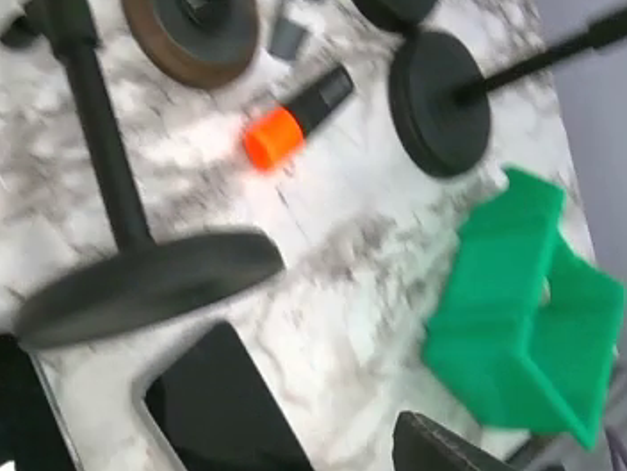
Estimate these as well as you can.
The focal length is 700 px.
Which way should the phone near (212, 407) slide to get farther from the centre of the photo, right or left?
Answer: Left.
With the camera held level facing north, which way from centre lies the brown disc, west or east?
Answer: West.
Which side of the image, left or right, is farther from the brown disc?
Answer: Right.
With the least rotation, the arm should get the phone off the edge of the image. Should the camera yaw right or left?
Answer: Right.
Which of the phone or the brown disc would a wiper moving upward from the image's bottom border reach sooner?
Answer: The phone.
